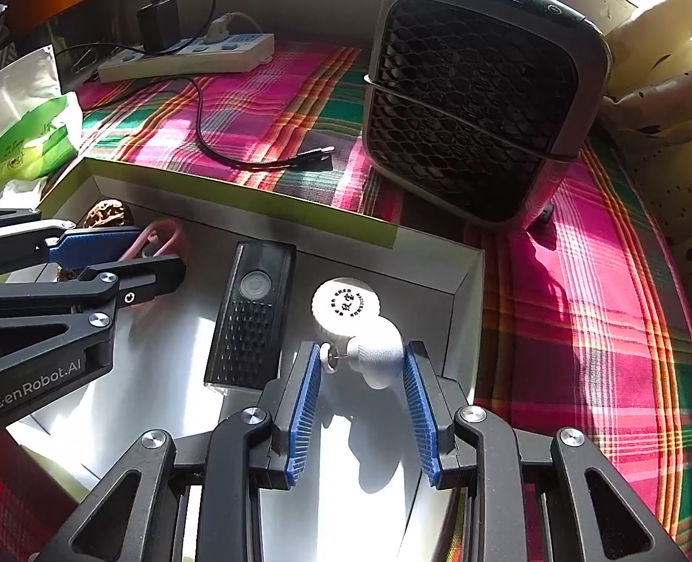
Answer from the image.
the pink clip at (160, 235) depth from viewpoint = 0.147 metres
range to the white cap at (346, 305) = 0.130 metres
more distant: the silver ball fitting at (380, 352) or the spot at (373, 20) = The spot at (373, 20)
